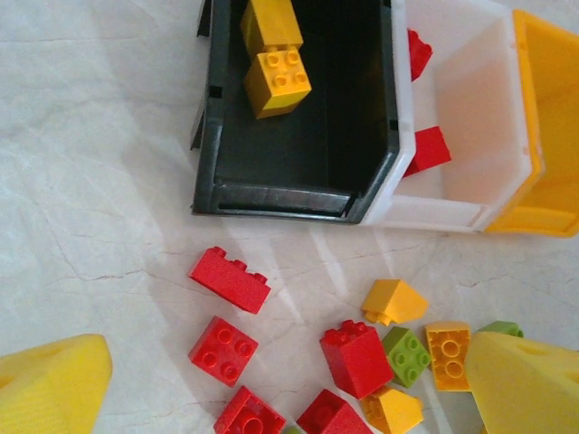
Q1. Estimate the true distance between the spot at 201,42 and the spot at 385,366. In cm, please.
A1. About 27.5 centimetres apart.

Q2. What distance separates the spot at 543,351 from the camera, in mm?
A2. About 77 millimetres from the camera.

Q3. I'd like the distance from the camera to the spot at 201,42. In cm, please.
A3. About 26.9 centimetres from the camera.

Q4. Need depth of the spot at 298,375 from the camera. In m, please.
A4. 0.256 metres.

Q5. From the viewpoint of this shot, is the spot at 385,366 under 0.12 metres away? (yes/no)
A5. No.

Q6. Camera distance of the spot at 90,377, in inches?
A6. Approximately 3.3 inches.

